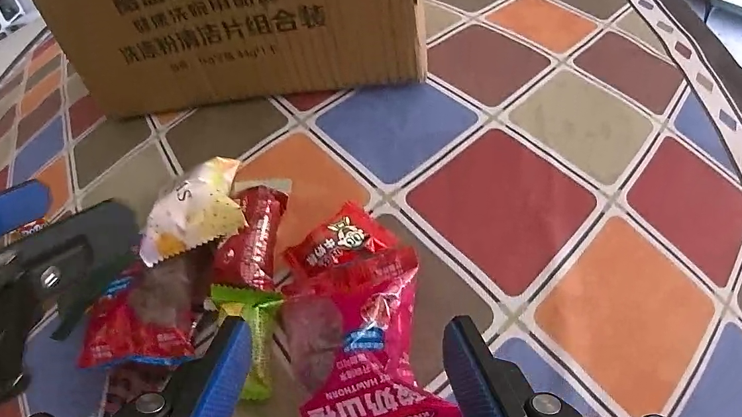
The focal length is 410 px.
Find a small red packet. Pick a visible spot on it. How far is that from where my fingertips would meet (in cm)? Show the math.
Where the fingertips would meet: at (350, 327), depth ≈ 12.9 cm
Small red packet: at (350, 237), depth ≈ 15.9 cm
Ahead = object depth − fingertip depth = 15.9 − 12.9 = 3.0 cm
Right of the fingertips ≈ 0.0 cm
Down from the fingertips ≈ -2.8 cm
Distance = √(ahead² + right² + down²) = √(3.0² + 0.0² + (-2.8)²) = 4.1 cm
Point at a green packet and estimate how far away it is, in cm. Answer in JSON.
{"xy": [258, 306], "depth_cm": 15.0}
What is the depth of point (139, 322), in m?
0.15
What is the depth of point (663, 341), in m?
0.12
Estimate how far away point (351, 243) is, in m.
0.16
